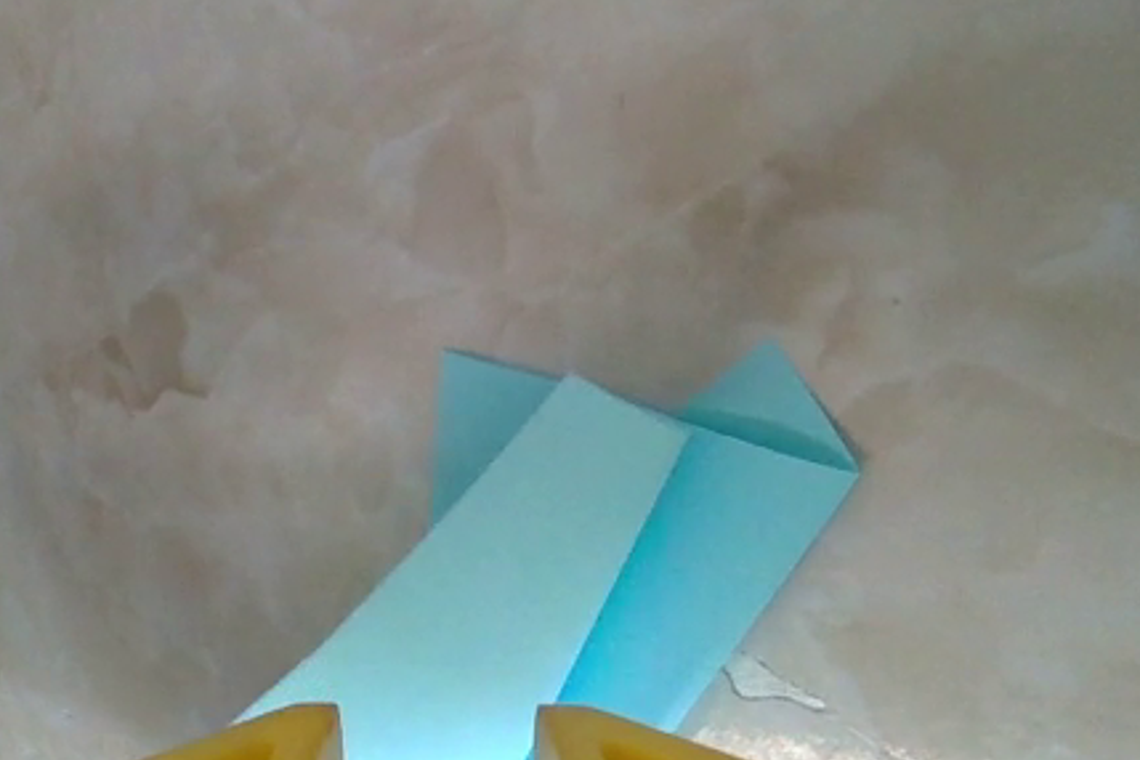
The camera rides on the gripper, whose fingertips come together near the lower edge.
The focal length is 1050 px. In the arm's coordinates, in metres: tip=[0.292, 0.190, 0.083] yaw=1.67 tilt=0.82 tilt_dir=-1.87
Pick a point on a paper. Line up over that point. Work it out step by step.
Paper: at (607, 548)
Spot straight below the gripper: (805, 554)
Gap right in the picture ≈ -0.025 m
Gap up in the picture ≈ -0.002 m
Picture right, in the arm's axes = (cos(yaw), sin(yaw)) = (cos(1.67), sin(1.67)) = (-0.099, 0.995)
Picture up, in the arm's axes = (-sin(yaw), cos(yaw)) = (-0.995, -0.099)
Move = gap right × picture right + gap up × picture up = -0.025 × (-0.099, 0.995) + (-0.002) × (-0.995, -0.099) = (0.004, -0.025) m
Target = tip + move = (0.292, 0.190) + (0.004, -0.025) = (0.296, 0.165) m
Length of the move = √(0.004² + (-0.025)²) = 0.025 m
Lined up before the move (within 0.02 m)? 0.025 ≥ 0.02, so no
